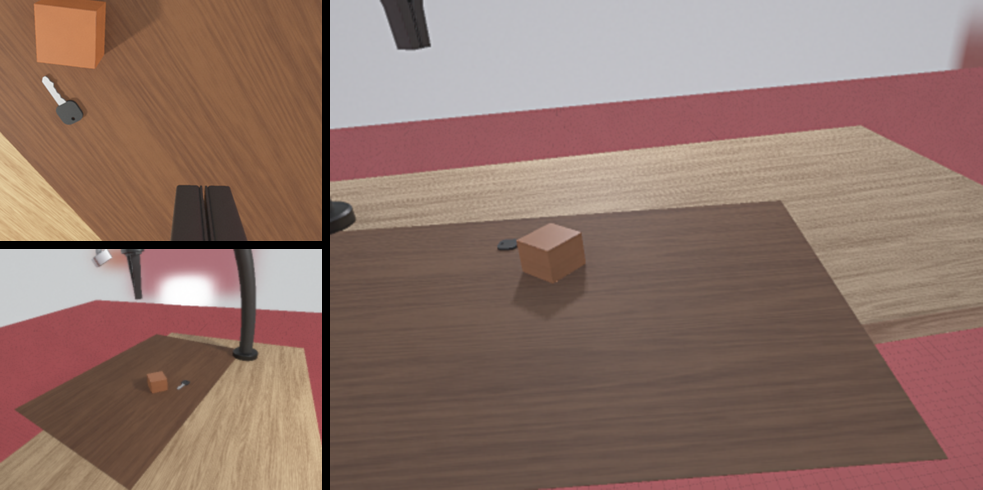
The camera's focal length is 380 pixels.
measured depth of the block at (70, 31) (millimeters):
308
depth reading for the key at (64, 105) (millimeters):
380
far object the spot at pixel (215, 30) vs the spot at pixel (144, 143):
spot at pixel (144, 143)
the spot at pixel (313, 236) distance from lens (millimeters):
443
viewer distance to the spot at pixel (156, 128) (millimeters):
390
